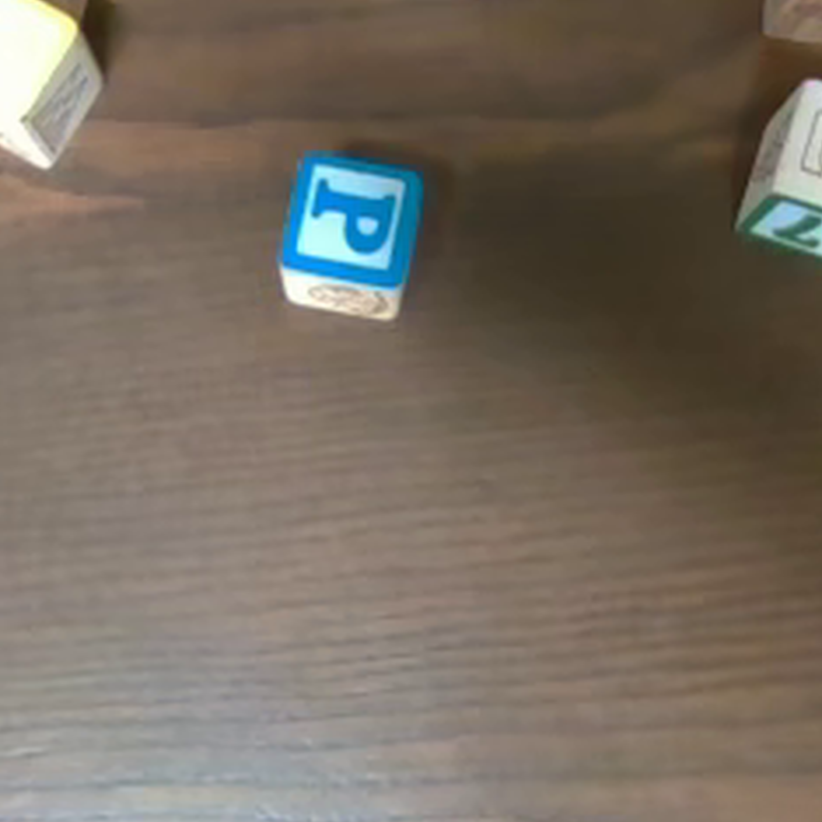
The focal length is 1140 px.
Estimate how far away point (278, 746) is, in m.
0.29
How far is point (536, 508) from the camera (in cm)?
29.9
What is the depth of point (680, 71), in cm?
30.7
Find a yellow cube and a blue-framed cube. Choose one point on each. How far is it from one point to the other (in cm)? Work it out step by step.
Yellow cube: at (5, 64), depth ~ 27.5 cm
Blue-framed cube: at (355, 201), depth ~ 27.3 cm
Gap across the image ~ 9.2 cm
Depth gap = 27.5 - 27.3 = 0.2 cm
Straight-line distance = sqrt(gap across the image**2 + depth gap**2) = sqrt(9.2**2 + 0.2**2) = 9.2 cm
